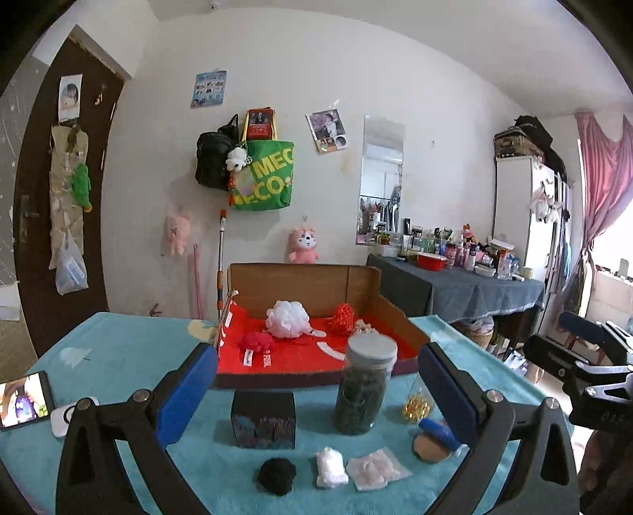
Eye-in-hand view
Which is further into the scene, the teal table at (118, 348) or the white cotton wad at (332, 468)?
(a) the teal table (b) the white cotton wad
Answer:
a
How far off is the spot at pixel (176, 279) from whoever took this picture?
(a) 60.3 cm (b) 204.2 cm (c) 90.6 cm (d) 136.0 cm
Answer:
d
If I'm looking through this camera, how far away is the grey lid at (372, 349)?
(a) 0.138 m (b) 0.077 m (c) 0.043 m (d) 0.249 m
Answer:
d
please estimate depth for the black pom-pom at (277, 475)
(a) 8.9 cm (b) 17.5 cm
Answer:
b
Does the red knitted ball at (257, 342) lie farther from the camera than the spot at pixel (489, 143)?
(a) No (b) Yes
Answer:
a
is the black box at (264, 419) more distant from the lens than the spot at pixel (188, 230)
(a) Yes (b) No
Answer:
b
